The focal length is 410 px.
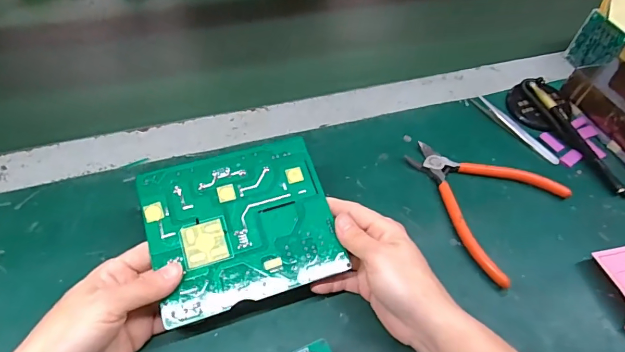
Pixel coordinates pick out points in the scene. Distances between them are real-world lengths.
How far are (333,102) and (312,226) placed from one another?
0.623 ft

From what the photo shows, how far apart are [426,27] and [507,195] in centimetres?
32.5

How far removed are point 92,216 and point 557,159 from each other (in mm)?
442

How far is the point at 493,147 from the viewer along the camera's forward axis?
429 millimetres

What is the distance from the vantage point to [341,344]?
299mm

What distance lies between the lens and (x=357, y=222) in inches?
12.01

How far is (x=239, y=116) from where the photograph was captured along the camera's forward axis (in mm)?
431

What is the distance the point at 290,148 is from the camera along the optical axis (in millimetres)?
334

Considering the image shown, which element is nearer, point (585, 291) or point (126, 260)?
point (126, 260)

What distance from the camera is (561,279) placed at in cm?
33.9

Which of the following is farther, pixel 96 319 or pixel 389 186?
pixel 389 186

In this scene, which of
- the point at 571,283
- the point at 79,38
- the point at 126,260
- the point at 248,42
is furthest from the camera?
the point at 248,42

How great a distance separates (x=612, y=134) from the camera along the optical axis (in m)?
0.429

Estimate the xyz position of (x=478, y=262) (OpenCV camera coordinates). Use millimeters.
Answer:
(137, 71, 340)

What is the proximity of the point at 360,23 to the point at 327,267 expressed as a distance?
0.432 m

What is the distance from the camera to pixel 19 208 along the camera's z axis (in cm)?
34.6

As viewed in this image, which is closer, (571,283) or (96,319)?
(96,319)

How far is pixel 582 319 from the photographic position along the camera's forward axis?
322 mm

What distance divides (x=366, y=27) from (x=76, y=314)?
1.726 feet

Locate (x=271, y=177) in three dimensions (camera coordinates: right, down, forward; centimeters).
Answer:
(-3.2, 0.1, 32.0)

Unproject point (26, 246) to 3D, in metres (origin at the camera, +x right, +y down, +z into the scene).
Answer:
(-0.227, 0.056, 0.326)

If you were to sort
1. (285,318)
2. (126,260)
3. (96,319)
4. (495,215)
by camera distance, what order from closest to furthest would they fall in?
(96,319)
(126,260)
(285,318)
(495,215)

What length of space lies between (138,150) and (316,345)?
0.252 metres
